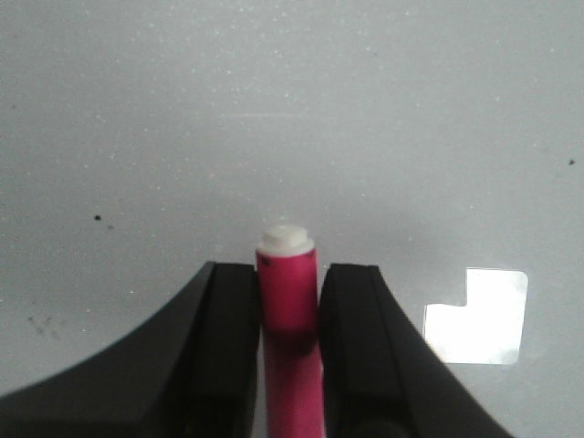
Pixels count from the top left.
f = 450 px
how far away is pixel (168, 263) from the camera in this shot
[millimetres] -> 124 millimetres.
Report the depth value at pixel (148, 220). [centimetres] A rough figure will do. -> 12 centimetres.
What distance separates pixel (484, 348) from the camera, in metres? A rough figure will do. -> 0.13 metres.
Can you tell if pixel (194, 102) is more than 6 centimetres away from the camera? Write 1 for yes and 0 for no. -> 1
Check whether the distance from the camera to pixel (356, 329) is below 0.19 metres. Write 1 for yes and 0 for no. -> 1
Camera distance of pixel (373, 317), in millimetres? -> 93 millimetres.
